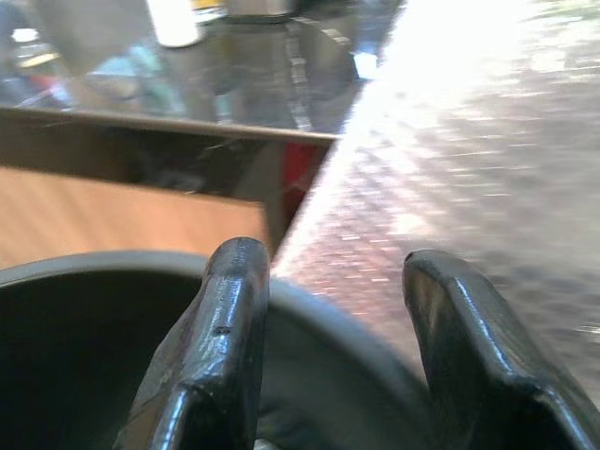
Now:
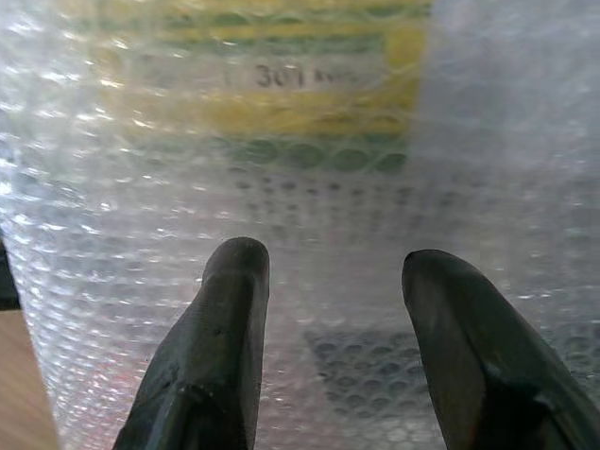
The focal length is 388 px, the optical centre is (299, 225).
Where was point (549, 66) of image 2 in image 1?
out of view
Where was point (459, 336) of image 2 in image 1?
on the gripper
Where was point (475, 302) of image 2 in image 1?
on the gripper
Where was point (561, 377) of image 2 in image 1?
on the gripper
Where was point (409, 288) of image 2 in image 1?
on the gripper
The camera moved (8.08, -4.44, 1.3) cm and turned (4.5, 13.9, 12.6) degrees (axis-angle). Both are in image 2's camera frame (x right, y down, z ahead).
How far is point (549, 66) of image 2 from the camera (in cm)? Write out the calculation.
Match in image 1: out of view, so can't triangulate
Depth by eye ≈ 8.6 cm
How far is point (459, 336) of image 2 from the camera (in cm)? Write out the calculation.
Match in image 1: it moves with the camera, so can't triangulate
Depth by eye ≈ 6.6 cm
